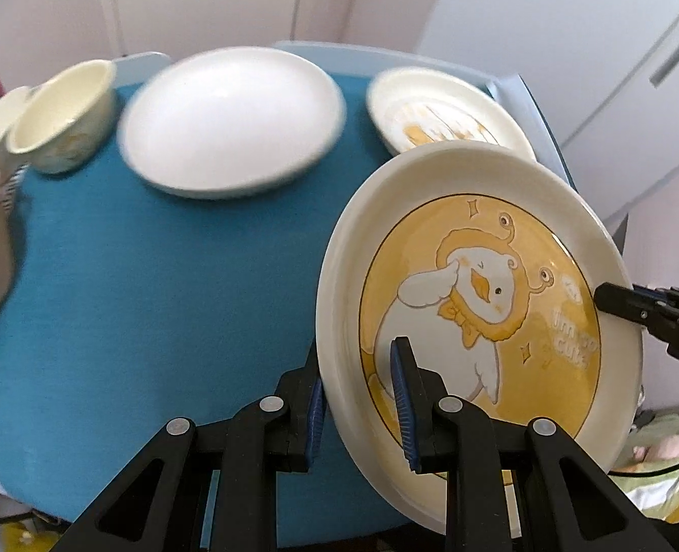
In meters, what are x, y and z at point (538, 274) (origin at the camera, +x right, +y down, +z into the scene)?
(0.121, -0.001, 0.160)

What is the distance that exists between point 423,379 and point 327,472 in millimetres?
130

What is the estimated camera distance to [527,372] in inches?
5.81

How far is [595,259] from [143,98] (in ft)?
1.272

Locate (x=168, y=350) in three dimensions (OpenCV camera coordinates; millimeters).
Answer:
(-116, 49, 182)

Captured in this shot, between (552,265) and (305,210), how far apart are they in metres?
0.183

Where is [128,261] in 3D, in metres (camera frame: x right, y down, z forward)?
(-0.161, -0.012, 0.196)

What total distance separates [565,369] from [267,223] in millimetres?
235

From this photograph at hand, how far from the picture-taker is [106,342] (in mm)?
172

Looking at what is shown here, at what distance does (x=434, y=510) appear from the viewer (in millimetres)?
86

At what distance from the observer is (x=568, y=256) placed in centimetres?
16.3

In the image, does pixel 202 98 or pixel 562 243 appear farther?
pixel 202 98

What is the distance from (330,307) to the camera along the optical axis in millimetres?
101

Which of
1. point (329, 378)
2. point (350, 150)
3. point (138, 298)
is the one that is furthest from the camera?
point (350, 150)

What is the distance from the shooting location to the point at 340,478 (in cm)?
17.1

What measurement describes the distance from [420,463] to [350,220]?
8.5 cm

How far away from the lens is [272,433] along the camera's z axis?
0.071 metres

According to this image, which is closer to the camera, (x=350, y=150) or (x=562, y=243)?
(x=562, y=243)

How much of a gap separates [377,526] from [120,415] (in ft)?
0.627

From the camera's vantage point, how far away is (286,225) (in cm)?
23.0

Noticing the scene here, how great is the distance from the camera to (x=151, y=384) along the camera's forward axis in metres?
0.170

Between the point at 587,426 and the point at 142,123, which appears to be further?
the point at 142,123

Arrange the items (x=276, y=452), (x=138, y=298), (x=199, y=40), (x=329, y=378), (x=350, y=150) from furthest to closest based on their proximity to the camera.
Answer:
(x=199, y=40) → (x=350, y=150) → (x=138, y=298) → (x=329, y=378) → (x=276, y=452)
